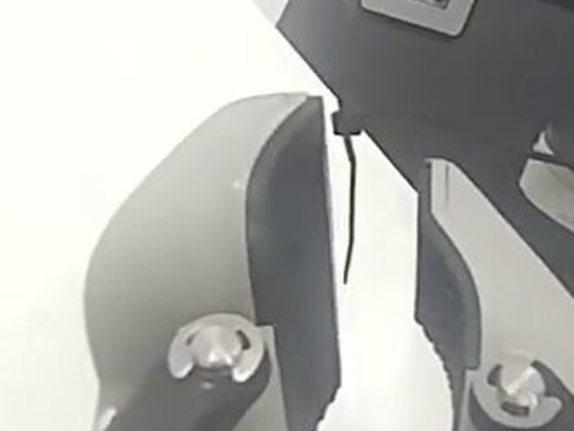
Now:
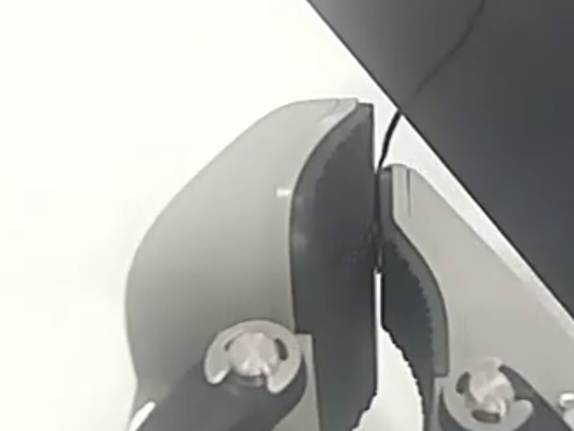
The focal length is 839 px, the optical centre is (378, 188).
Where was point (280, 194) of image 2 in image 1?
moved
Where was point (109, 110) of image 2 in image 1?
[99, 155]
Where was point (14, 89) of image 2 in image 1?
[8, 136]
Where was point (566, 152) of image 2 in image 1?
hidden
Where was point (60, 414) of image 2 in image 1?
out of view
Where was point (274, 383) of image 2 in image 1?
moved
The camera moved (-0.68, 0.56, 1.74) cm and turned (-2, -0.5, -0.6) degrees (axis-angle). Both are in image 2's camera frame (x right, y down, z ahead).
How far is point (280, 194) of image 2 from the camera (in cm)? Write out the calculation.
Match in image 1: it moved, so can't triangulate
Estimated depth ≈ 11.0 cm
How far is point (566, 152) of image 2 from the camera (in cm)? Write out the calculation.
Match in image 1: hidden, so can't triangulate
Estimated depth ≈ 78.4 cm
